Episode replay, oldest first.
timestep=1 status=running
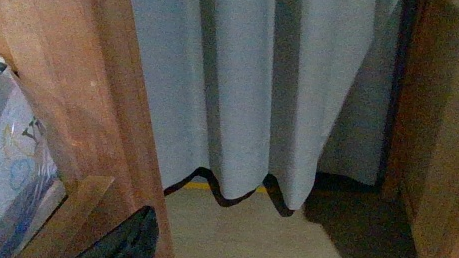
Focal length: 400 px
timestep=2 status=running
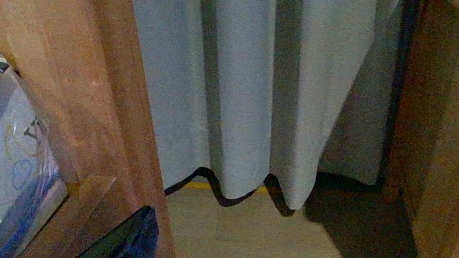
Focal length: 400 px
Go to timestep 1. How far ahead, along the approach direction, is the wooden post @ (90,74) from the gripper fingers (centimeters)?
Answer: Roughly 19.0 cm ahead of the tips.
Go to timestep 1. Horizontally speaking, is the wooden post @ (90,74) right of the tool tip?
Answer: No.
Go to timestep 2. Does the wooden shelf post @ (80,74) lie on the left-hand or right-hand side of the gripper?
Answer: Left!
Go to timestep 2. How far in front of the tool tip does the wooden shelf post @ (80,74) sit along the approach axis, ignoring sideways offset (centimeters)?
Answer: Approx. 19.2 cm.
